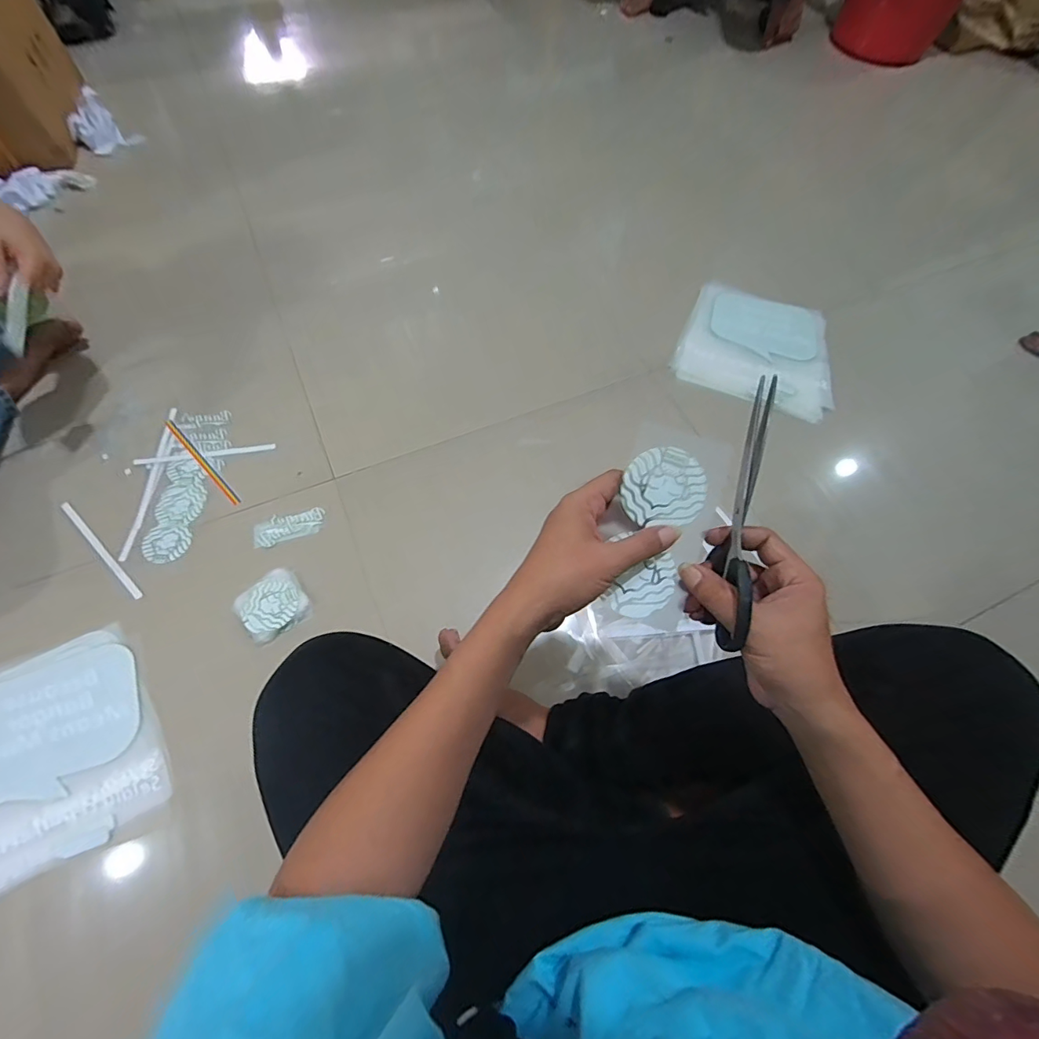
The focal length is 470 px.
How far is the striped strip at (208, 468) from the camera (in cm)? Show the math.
Edge pixels: (166, 421), (238, 504)
Real span across the line of sight ≈ 18.1 cm
Apparent span = √((238 - 166)² + (504 - 421)²) = 110 px
Distance = focal length · real span / apparent span = 470 · 18.1 / 110 = 77.3 cm
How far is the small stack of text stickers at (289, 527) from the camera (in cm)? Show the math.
Edge pixels: (253, 538), (325, 515)
Real span across the line of sight ≈ 11.7 cm
Apparent span = √((325 - 253)² + (538 - 515)²) = 76 px
Distance = focal length · real span / apparent span = 470 · 11.7 / 76 = 72.4 cm
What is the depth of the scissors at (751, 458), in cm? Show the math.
Edge pixels: (760, 377), (730, 652)
Real span across the line of sight ≈ 21.4 cm
Apparent span = √((760 - 730)² + (652 - 377)²) = 277 px
Distance = focal length · real span / apparent span = 470 · 21.4 / 277 = 36.3 cm
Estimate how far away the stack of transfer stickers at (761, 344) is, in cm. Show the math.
Edge pixels: (674, 353), (833, 406)
Real span across the line of sight ≈ 32.1 cm
Apparent span = √((833 - 674)² + (406 - 353)²) = 168 px
Distance = focal length · real span / apparent span = 470 · 32.1 / 168 = 89.8 cm
